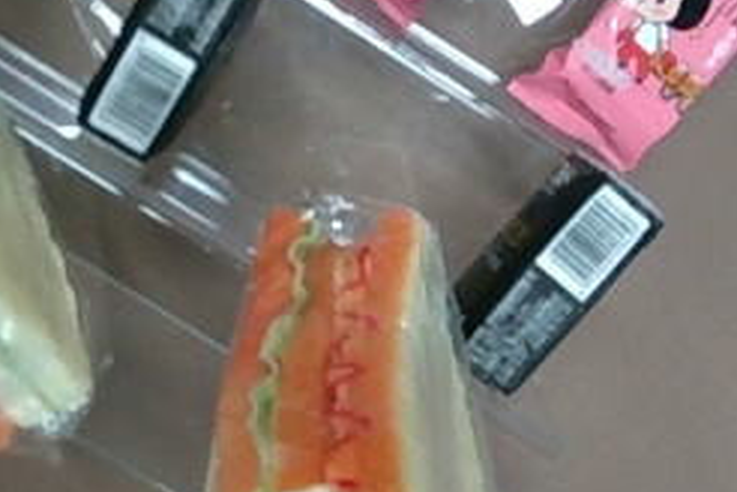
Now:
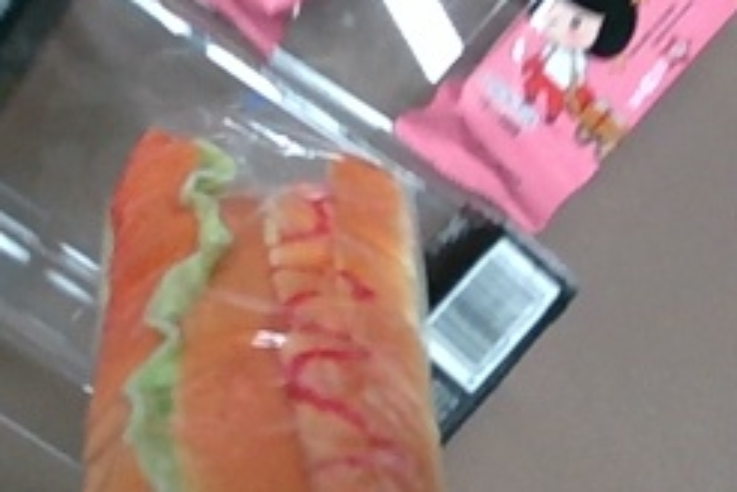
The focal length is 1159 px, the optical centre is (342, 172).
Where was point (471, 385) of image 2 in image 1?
[582, 296]
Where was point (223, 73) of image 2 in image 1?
[371, 47]
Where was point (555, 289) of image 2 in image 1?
[647, 222]
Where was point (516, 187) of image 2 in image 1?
[611, 135]
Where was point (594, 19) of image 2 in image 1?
out of view
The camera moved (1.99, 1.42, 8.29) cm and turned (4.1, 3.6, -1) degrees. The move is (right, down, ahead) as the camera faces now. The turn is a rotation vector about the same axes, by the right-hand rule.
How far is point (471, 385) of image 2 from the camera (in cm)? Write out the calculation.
Match in image 1: (582, 296)
Lens distortion: small
Corrected for the turn = (582, 296) rotated by (-4.1, -3.6, 1) degrees = (506, 382)
Disparity in x = 506 - 471 = 35 px
Pixels from centre = 506 - 342 = 164 px
Depth = (focal length · move right - pixels from centre · move ahead) / disparity = (1159 · 1.99 - 164 · 8.29) / 35 = (2306.41 - 1359.56) / 35 = 946.85 / 35 = 27.1 cm
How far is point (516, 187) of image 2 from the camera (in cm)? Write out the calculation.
Match in image 1: (611, 135)
Lens distortion: small
Corrected for the turn = (611, 135) rotated by (-4.1, -3.6, 1) degrees = (535, 222)
Disparity in y = 222 - 187 = 35 px
Pixels from centre = 222 - 172 = 50 px
Depth = (focal length · move down - pixels from centre · move ahead) / disparity = (1159 · 1.42 - 50 · 8.29) / 35 = (1645.78 - 414.5) / 35 = 1231.28 / 35 = 35.2 cm
